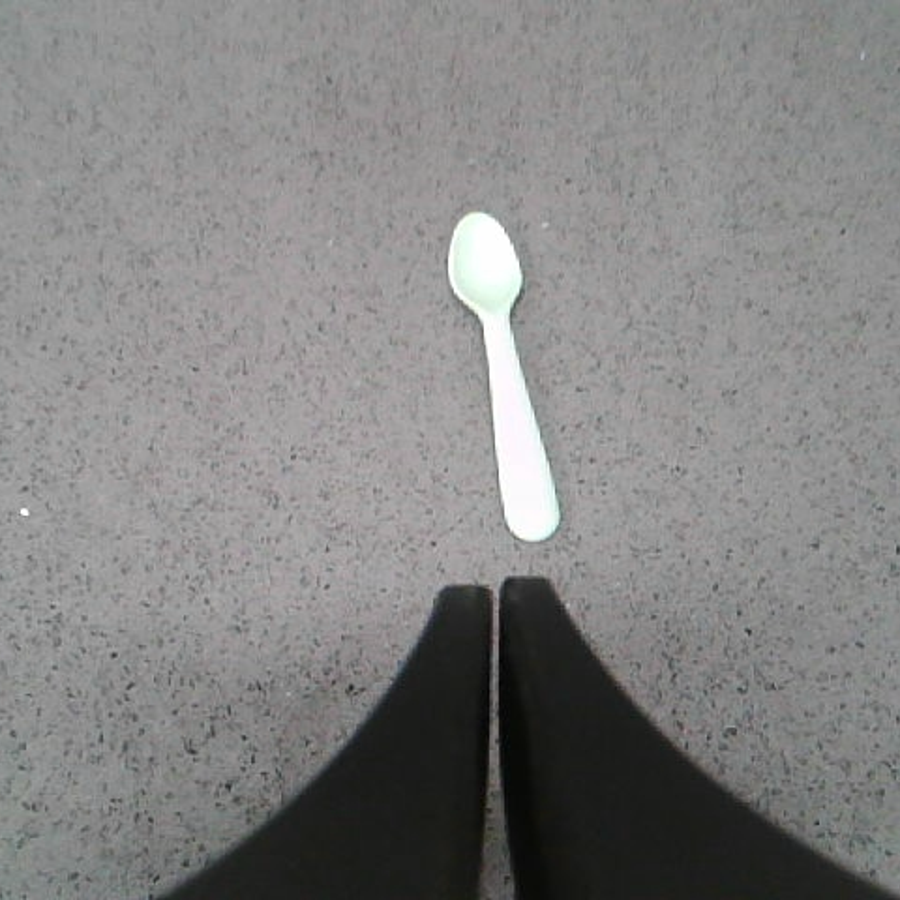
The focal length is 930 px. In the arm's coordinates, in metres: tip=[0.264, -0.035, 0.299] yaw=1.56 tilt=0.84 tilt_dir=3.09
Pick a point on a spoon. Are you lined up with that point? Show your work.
Spoon: pixel (482, 261)
Going straight down, the gripper lands at: (449, 787)
Offset right in the picture ≈ 0.011 m
Offset up in the picture ≈ 0.219 m
Picture right, in the arm's axes = (cos(yaw), sin(yaw)) = (cos(1.56), sin(1.56)) = (0.011, 1.000)
Picture up, in the arm's axes = (-sin(yaw), cos(yaw)) = (-1.000, 0.011)
Move = offset right · picture right + offset up · picture up = 0.011 · (0.011, 1.000) + 0.219 · (-1.000, 0.011) = (-0.219, 0.013) m
Target = tip + move = (0.264, -0.035) + (-0.219, 0.013) = (0.045, -0.022) m
Distance to move = √((-0.219)² + 0.013²) = 0.219 m
Lined up (within 0.02 m)? 0.219 ≥ 0.02, so no
